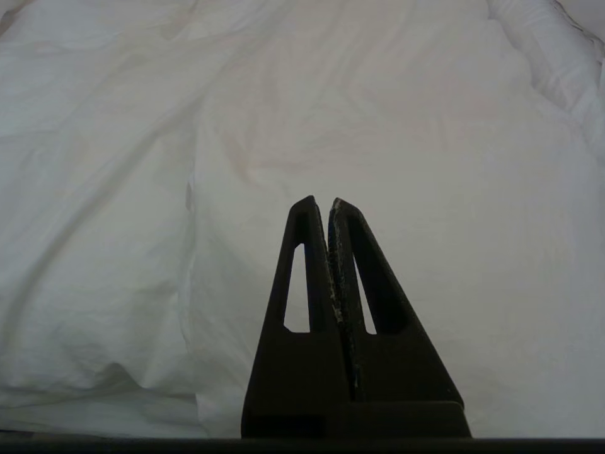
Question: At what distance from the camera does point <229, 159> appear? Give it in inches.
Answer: 11.8

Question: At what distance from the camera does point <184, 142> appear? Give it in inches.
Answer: 15.8

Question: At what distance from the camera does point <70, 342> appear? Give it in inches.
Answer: 13.3

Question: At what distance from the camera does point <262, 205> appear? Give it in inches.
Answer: 11.3

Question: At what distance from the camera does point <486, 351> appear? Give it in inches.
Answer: 10.5

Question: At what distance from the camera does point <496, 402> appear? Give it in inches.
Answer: 10.3

